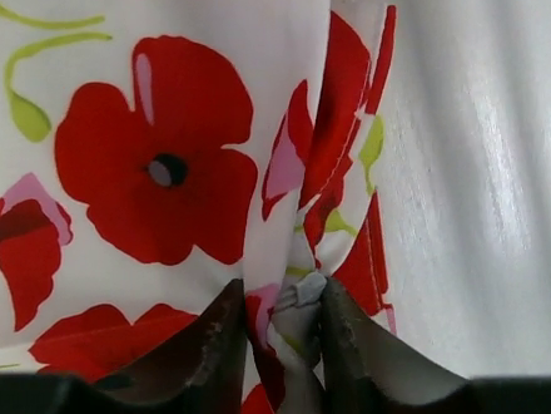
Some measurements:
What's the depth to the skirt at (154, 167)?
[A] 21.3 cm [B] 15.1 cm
[B] 15.1 cm
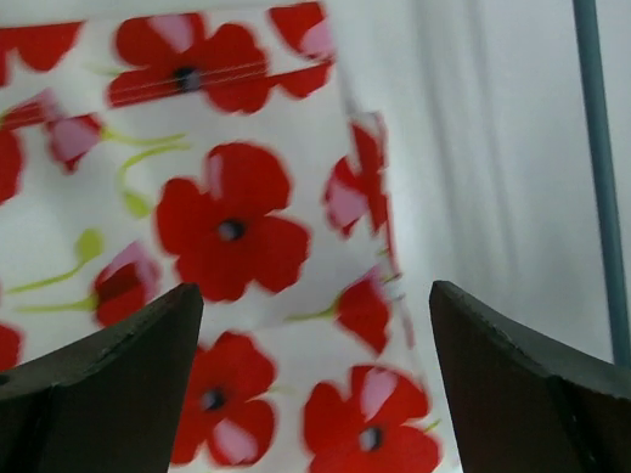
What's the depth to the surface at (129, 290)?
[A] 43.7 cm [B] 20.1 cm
[B] 20.1 cm
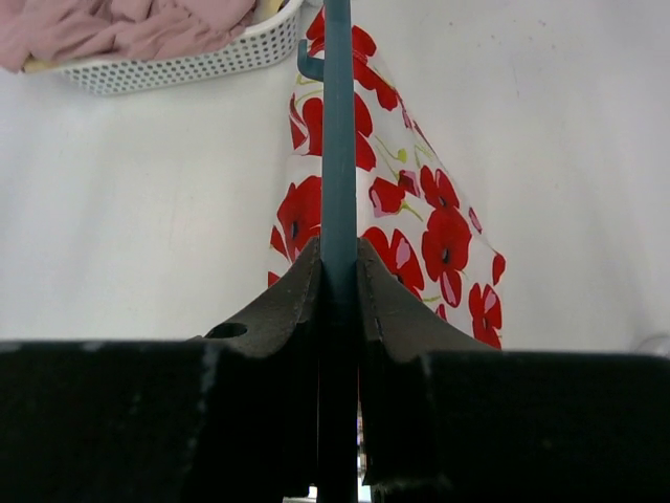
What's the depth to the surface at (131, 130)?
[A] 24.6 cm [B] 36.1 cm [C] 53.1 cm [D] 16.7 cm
[C] 53.1 cm
